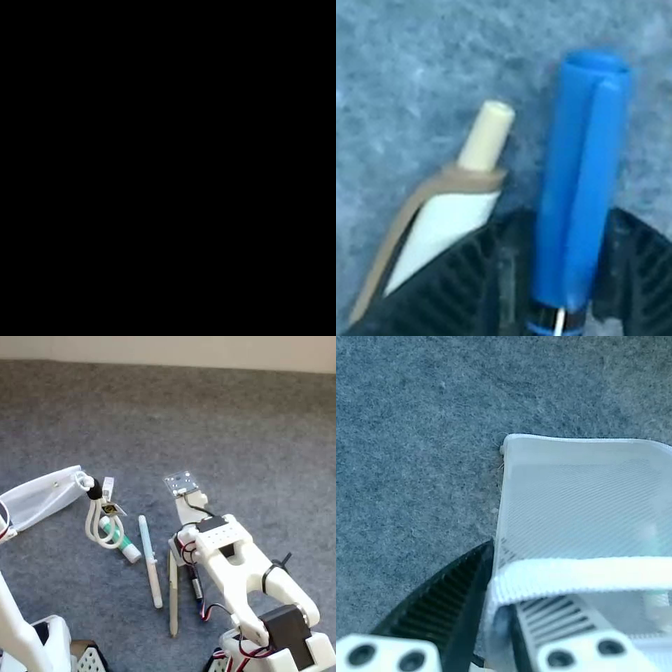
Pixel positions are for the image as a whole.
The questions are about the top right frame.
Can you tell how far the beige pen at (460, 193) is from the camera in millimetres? It's 118 millimetres away.
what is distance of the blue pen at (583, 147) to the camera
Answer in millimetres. It's 103 millimetres away.
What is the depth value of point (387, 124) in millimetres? 121 millimetres or so.
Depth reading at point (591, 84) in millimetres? 101 millimetres or so.
